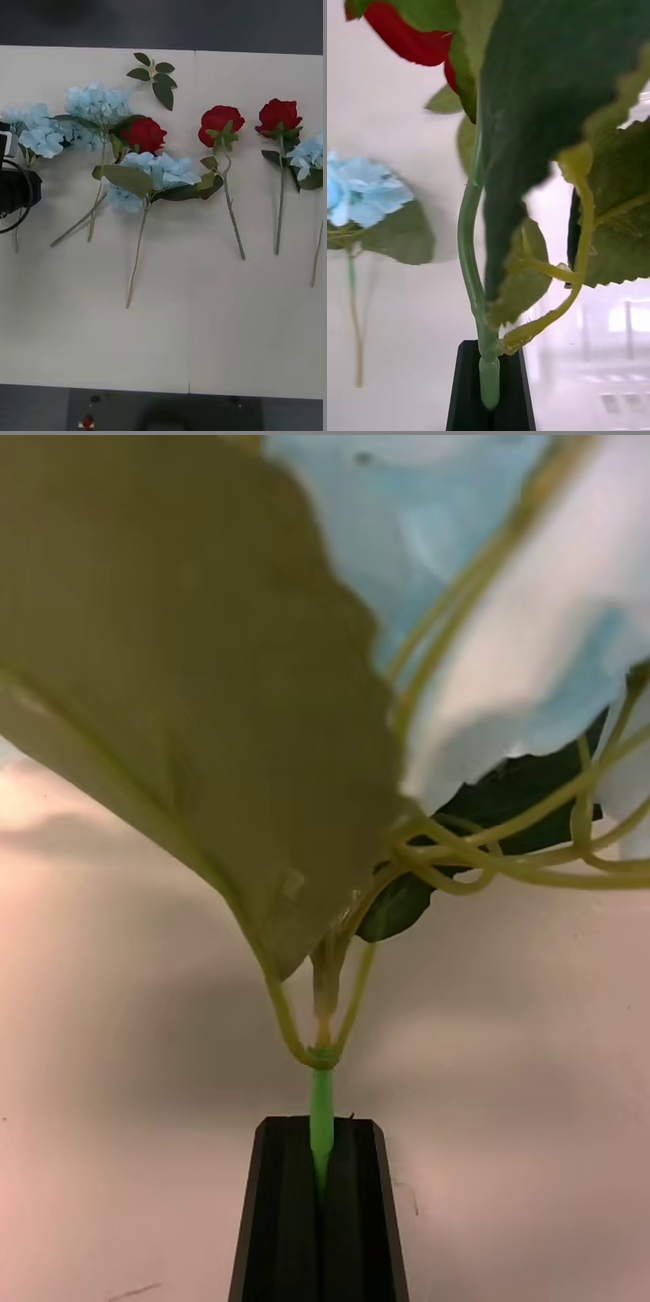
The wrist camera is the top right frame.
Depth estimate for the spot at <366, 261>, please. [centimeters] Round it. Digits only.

32

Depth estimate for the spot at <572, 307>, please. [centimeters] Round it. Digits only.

30

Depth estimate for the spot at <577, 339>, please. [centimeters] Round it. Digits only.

31

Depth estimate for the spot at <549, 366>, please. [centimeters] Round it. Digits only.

32

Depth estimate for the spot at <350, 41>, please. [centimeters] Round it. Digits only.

28

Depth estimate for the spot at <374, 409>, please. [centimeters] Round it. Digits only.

36

